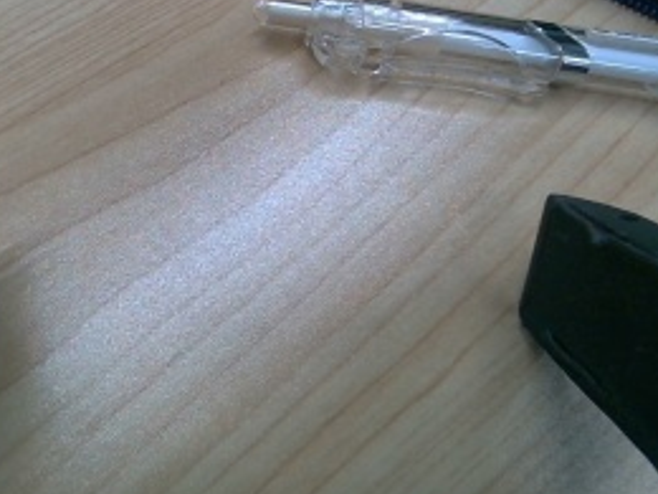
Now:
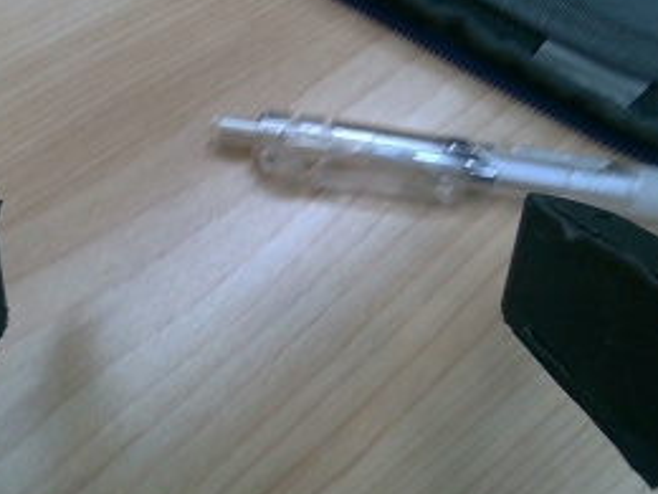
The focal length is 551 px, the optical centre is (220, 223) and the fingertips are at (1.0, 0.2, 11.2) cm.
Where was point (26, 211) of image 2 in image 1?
[44, 105]
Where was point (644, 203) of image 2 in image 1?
out of view
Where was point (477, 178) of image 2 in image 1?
[565, 68]
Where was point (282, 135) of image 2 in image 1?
[342, 18]
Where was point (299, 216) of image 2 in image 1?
[361, 112]
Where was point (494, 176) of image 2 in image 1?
[586, 65]
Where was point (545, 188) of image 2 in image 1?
[644, 79]
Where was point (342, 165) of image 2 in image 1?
[411, 53]
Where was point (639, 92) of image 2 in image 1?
out of view
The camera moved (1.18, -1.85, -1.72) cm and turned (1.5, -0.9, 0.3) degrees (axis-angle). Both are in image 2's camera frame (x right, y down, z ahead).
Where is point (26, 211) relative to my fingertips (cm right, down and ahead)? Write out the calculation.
Match in image 1: (44, 105)
Lens distortion: small
Corrected for the turn = (44, 105) rotated by (-1.5, 0.9, -0.3) degrees = (54, 121)
Parallax in y = 121 - 211 = -90 px
Pixels from centre = 121 - 223 = -102 px
Depth = (focal length × move down - pixels from centre × move ahead) / parallax = (551 × (-1.85) - (-102) × (-1.72)) / (-90) = (-1019.35 - 175.44) / (-90) = -1194.79 / (-90) = 13.3 cm
Right of the camera = (x - centre x) × depth / focal length = (26 - 220) × 13.3 / 551 = -4.7 cm
Down from the camera = (y - centre y) × depth / focal length = (211 - 223) × 13.3 / 551 = -0.3 cm
Offset = (right, down, depth) - fingertips = (-4.7, -0.3, 13.3) - (1.0, 0.2, 11.2) = (-5.7, -0.5, 2.1) cm
Between the fingers? no
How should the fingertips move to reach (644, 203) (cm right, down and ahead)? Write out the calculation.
Match in image 1: out of view, so can't triangulate
Depth by eye ≈ 12.4 cm
Right of the camera = (x - centre x) × depth / focal length = (644 - 220) × 12.4 / 551 = 9.5 cm
Down from the camera = (y - centre y) × depth / focal length = (203 - 223) × 12.4 / 551 = -0.5 cm
Offset = (right, down, depth) - fingertips = (9.5, -0.5, 12.4) - (1.0, 0.2, 11.2) = (8.5, -0.7, 1.2) cm
Between the fingers? no
